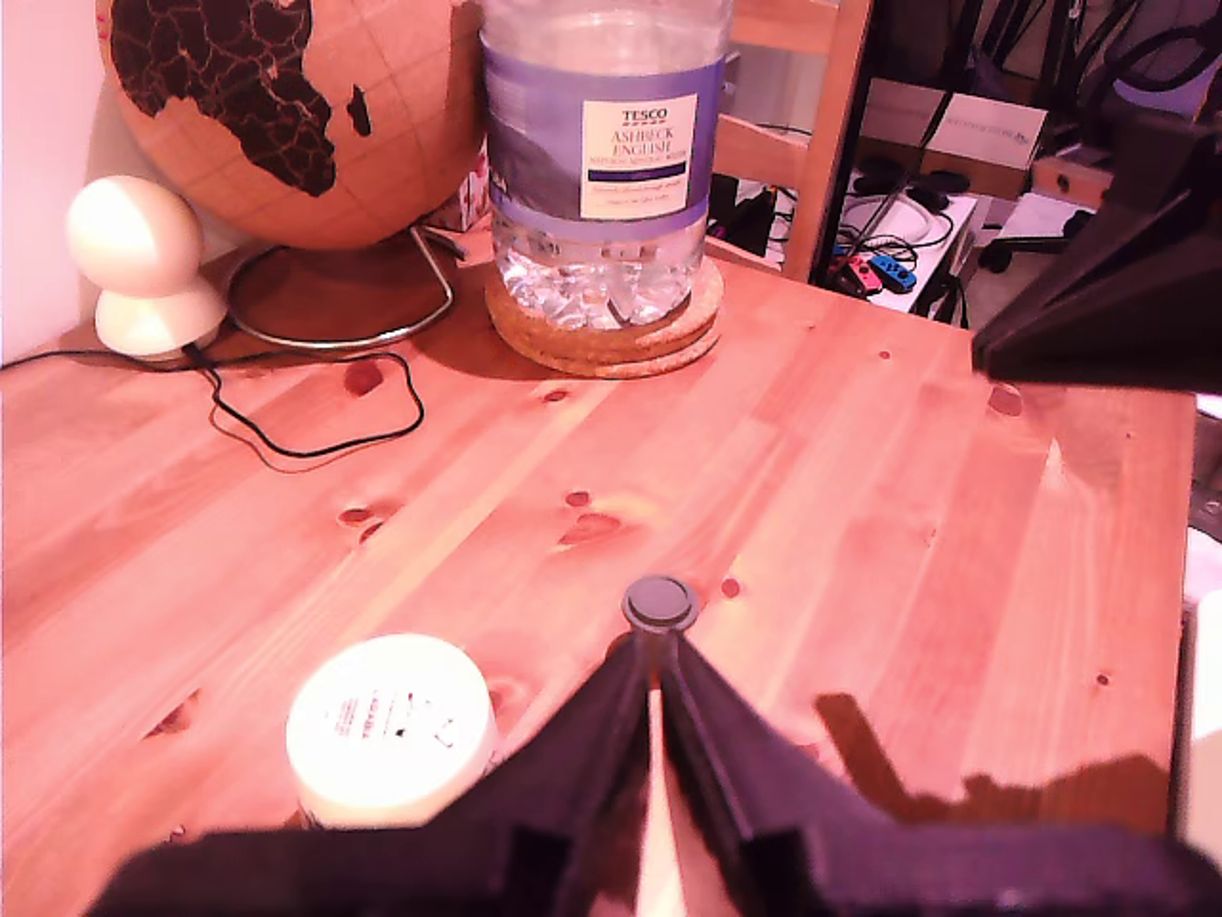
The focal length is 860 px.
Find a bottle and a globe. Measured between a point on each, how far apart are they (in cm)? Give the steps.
Bottle: pixel (604, 86), depth: about 50.1 cm
Globe: pixel (316, 123), depth: about 51.4 cm
Offset across the image: about 17.2 cm
Depth offset = 51.4 - 50.1 = 1.3 cm
Straight-line distance = sqrt(offset across the image^2 + depth offset^2) = sqrt(17.2^2 + 1.3^2) = 17.2 cm
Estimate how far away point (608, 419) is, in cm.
60.0
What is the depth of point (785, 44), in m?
0.932
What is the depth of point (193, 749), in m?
0.397
